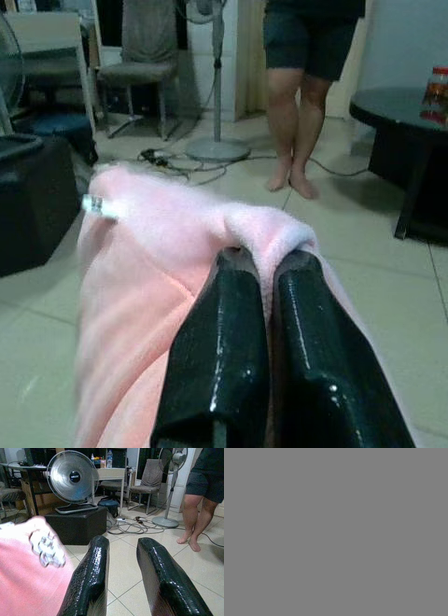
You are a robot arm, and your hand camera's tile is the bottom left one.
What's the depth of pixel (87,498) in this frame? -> about 49.9 inches
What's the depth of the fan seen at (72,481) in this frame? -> about 45.8 inches
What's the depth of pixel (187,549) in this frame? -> about 49.9 inches
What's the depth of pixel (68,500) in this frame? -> about 48.1 inches
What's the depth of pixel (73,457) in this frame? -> about 46.4 inches
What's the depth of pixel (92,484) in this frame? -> about 49.4 inches
